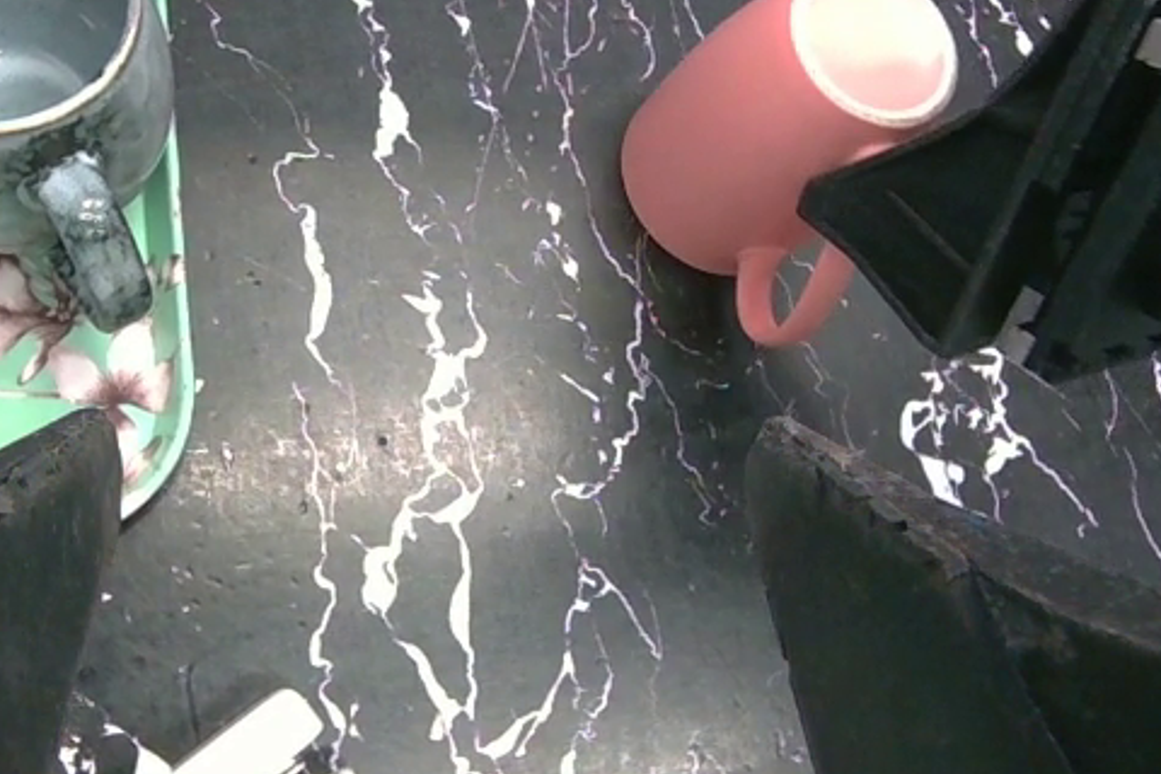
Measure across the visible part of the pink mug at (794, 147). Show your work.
Real span ≈ 11.7 cm
Edge pixels: (686, 263), (930, 2)
Span in pixels = √((930 - 686)² + (263 - 2)²) = 357 px
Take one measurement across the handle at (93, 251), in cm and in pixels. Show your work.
Real span ≈ 4.4 cm
Edge pixels: (54, 167), (127, 323)
Span in pixels = √((127 - 54)² + (323 - 167)²) = 172 px
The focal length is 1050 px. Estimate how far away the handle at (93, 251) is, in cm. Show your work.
Depth = focal length × real span / span in pixels = 1050 × 4.4 / 172 = 26.9 cm
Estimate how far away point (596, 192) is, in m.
0.396
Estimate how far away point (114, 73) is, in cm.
26.6
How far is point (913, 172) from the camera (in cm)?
28.7
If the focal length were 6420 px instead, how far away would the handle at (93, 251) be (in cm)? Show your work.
Depth = focal length × real span / span in pixels = 6420 × 4.4 / 172 = 164.2 cm
